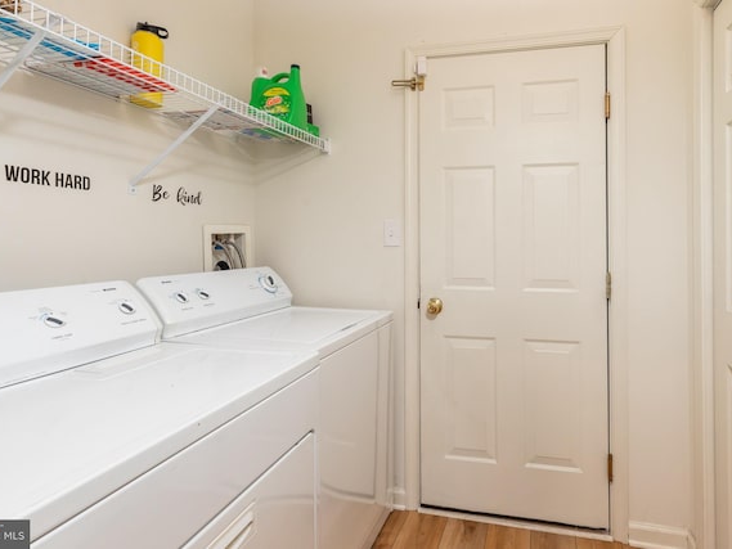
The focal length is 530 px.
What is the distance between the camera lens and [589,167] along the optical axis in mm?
2137

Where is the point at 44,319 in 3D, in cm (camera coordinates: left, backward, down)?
(74, -120, 10)

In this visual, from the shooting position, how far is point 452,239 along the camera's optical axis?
7.54ft

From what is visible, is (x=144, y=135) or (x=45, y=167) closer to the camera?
(x=45, y=167)

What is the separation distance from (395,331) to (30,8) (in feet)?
5.62

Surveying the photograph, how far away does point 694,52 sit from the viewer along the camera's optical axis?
77.9 inches

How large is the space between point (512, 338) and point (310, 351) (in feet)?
3.65

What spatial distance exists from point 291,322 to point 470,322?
2.62 feet

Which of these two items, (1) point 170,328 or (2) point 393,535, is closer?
(1) point 170,328

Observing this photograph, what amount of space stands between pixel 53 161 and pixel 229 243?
96 centimetres

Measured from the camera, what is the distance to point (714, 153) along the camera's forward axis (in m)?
1.88

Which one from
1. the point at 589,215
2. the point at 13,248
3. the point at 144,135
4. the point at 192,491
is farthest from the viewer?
the point at 589,215

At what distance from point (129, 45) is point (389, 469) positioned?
1908 mm

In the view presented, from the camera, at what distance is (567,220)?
2168 millimetres

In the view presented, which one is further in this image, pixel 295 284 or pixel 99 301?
pixel 295 284

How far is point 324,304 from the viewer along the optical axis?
2463 mm

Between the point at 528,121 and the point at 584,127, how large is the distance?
0.72 feet

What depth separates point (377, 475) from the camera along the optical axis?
2.11 m

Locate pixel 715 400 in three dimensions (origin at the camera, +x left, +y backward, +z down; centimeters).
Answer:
(-123, -189, 44)

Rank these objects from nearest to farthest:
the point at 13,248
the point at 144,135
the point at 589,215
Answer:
1. the point at 13,248
2. the point at 144,135
3. the point at 589,215

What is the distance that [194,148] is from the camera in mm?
2085

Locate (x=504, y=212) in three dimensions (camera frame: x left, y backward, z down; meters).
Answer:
(-0.58, -2.23, -0.26)

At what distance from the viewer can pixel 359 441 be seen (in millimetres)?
1862
